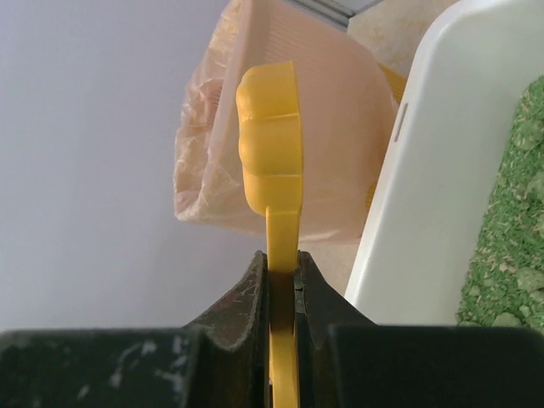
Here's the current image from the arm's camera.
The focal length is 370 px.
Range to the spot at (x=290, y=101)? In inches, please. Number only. 3.9
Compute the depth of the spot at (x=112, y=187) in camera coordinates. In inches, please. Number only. 29.3
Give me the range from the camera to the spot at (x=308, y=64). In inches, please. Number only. 13.8
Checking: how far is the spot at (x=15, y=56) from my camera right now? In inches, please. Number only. 26.1
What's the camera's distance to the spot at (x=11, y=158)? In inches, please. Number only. 26.9
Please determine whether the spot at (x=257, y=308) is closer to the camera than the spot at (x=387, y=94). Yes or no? Yes.
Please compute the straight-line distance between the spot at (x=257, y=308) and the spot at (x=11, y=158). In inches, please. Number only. 29.9
